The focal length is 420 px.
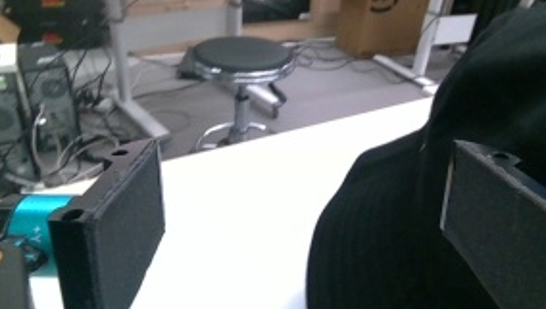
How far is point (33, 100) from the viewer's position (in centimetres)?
143.3

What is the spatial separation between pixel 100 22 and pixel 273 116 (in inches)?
51.59

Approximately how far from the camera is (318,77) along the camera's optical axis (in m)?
2.391

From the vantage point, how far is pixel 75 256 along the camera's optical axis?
0.067 m

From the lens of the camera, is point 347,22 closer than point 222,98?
No

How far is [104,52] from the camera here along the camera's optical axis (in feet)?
8.032

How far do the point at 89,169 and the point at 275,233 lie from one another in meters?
1.283

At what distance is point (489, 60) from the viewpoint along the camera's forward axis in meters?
0.157

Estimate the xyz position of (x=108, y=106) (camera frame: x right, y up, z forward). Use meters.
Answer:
(-0.736, 0.216, 1.834)

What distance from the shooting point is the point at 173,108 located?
1944 mm

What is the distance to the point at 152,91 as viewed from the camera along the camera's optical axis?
6.857 feet

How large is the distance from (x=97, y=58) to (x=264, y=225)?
7.541 ft

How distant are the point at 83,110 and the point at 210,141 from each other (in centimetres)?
63.0

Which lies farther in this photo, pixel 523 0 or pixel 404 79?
pixel 523 0

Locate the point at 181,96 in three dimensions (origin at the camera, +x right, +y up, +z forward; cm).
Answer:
(-45.6, 28.9, 205.7)

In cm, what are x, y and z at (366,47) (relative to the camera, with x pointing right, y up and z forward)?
(59.8, 69.5, 268.0)

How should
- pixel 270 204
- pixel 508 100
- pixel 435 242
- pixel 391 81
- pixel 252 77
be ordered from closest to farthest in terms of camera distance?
1. pixel 508 100
2. pixel 435 242
3. pixel 270 204
4. pixel 252 77
5. pixel 391 81

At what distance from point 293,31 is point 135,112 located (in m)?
1.535

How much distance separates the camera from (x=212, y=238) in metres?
0.374

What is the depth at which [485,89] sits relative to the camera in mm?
157

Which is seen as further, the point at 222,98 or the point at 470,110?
the point at 222,98

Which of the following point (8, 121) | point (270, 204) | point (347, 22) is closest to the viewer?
point (270, 204)

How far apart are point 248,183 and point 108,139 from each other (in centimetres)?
132.8
